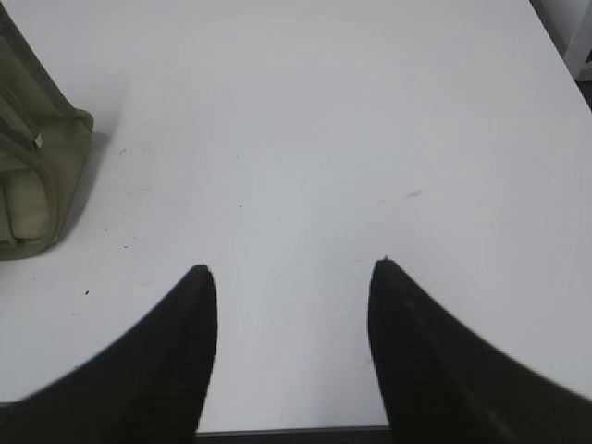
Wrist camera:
### How should I move, left or right, to get my gripper in line with the point at pixel x=37, y=177?
Left

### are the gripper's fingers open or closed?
open, with a gap between them

### Looking at this photo, what's the depth of the point at pixel x=37, y=177?
Roughly 0.388m

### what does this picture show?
a mostly bare white tabletop with some small dark marks, an olive-green object partly in view at the left edge, and two black gripper fingers at the bottom.

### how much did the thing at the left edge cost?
i can't tell its price from the photo.

